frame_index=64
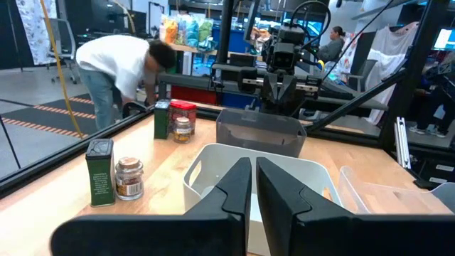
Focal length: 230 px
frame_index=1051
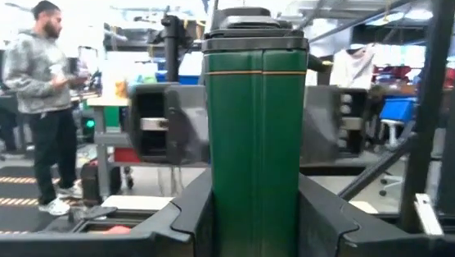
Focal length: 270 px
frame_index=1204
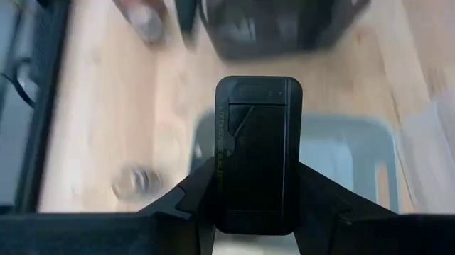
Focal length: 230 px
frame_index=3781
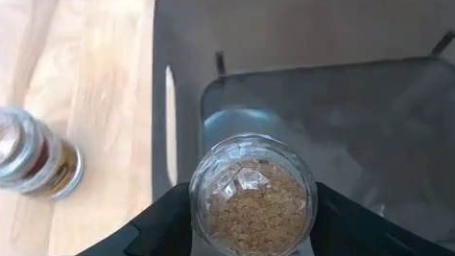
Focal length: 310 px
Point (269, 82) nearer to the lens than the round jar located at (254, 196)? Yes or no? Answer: No
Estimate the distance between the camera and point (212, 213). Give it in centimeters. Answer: About 8.9 cm
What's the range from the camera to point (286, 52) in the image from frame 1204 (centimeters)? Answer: About 32.2 cm
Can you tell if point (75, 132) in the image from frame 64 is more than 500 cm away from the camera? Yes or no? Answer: No
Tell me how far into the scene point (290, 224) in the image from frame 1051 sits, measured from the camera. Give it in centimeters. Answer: About 8.2 cm
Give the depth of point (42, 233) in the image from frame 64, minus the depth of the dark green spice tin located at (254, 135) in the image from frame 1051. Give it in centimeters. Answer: 19.2 cm
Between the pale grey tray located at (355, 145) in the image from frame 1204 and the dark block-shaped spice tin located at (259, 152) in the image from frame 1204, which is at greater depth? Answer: The pale grey tray
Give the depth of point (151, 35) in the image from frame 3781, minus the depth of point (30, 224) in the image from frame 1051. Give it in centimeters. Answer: -193.8 cm
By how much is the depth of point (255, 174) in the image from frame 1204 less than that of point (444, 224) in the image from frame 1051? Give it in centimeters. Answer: 58.8 cm
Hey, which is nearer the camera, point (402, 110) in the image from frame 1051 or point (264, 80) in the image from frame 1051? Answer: Point (264, 80) in the image from frame 1051
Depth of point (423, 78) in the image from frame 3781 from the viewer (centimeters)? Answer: About 21.0 cm
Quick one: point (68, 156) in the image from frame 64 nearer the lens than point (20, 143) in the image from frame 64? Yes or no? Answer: Yes
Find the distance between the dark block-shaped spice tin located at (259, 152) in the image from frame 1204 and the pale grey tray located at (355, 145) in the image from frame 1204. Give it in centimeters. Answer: About 25.3 cm
